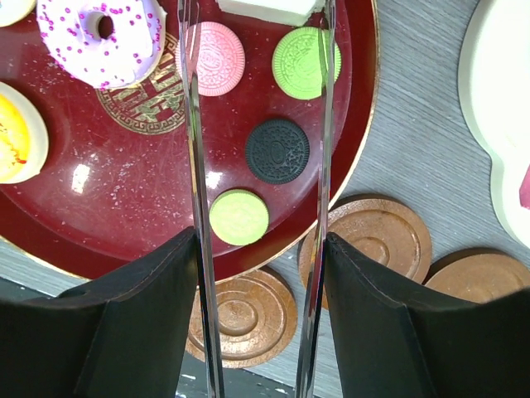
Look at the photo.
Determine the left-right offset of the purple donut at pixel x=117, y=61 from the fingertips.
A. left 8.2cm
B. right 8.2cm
A.
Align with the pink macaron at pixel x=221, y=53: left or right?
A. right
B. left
B.
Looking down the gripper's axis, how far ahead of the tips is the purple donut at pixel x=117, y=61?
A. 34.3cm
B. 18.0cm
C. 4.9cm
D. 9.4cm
D.
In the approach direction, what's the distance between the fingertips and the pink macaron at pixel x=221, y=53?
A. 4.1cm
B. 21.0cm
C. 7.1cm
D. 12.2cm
D.
